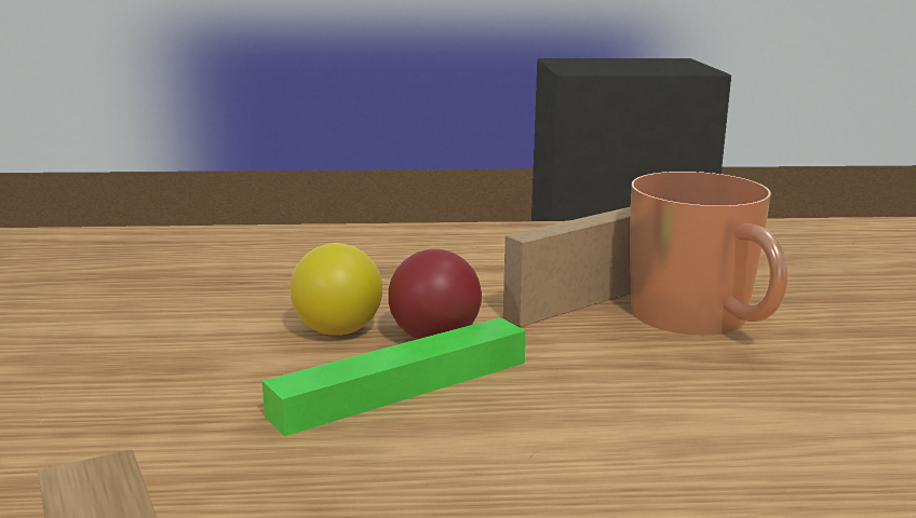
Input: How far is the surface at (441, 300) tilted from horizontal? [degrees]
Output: Roughly 75°.
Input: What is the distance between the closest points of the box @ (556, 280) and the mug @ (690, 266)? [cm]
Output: Roughly 0.4 centimeters.
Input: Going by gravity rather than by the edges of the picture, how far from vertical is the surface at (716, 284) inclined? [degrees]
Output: Roughly 5°.
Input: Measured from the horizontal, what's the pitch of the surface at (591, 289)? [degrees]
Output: Roughly 90°.
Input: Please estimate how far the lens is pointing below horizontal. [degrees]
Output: Roughly 19°.
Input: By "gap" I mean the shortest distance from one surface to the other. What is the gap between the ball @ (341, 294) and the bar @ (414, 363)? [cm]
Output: Roughly 4.8 centimeters.
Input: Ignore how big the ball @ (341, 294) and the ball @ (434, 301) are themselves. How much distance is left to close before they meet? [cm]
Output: Roughly 0.5 centimeters.
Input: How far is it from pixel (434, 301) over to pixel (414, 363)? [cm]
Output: Roughly 5.3 centimeters.
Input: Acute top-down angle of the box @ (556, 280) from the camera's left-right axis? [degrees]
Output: Roughly 37°.
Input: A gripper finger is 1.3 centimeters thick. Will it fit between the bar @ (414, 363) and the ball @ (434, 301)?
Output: No.
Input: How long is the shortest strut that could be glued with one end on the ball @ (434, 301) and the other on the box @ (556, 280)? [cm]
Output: Roughly 2.5 centimeters.
